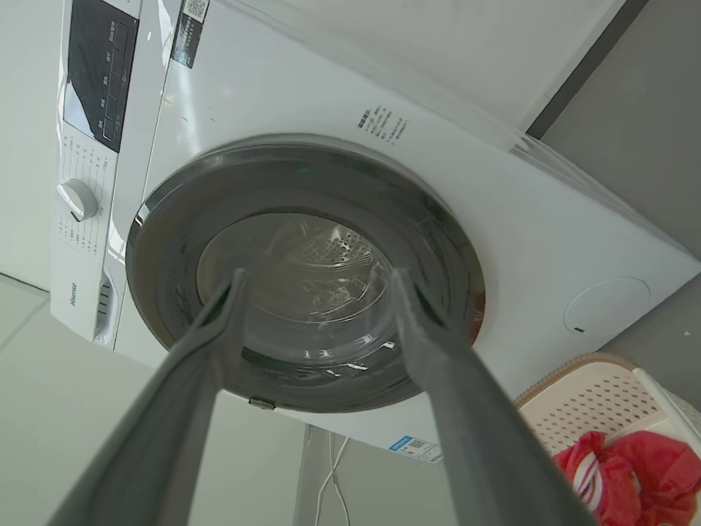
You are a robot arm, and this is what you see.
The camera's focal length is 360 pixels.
i need the depth for pixel (30, 402)
Answer in cm. Leave out the unit. -> 97.7
For this photo, is pixel (241, 376) or pixel (6, 335) closer to the camera? -> pixel (241, 376)
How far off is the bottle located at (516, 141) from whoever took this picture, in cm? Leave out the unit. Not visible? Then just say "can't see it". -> can't see it
Do you see a door anywhere? Return a boolean. -> True
